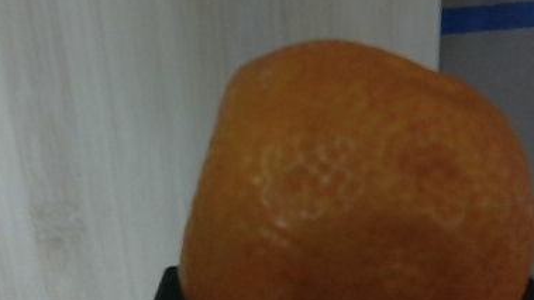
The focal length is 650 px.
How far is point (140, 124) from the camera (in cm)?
23.5
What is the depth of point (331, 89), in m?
0.130
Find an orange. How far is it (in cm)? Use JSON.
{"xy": [359, 244], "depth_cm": 11.9}
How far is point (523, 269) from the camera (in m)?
0.127
